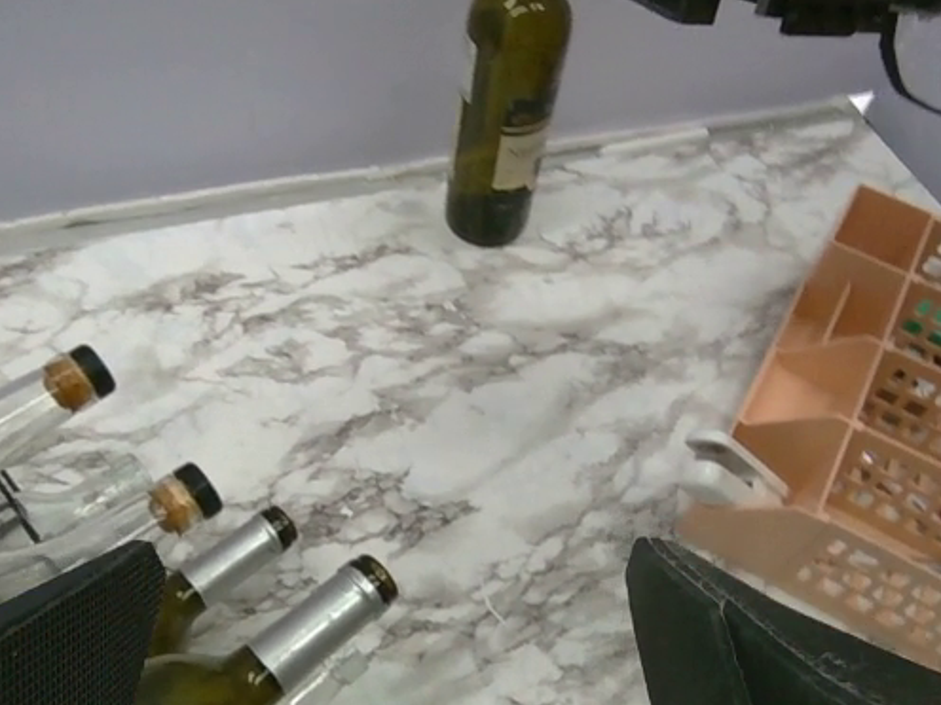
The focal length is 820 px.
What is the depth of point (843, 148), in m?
0.831
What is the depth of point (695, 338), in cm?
67.7
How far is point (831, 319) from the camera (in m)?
0.633
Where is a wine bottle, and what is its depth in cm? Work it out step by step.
Location: (516, 35)
Endpoints: (459, 110), (549, 120)
Apparent size = sqrt((549 - 459)**2 + (120 - 110)**2) = 91 px
Physical size ~ 6.8 cm
Depth = focal length * physical size / apparent size = 820 * 6.8 / 91 = 61.3 cm
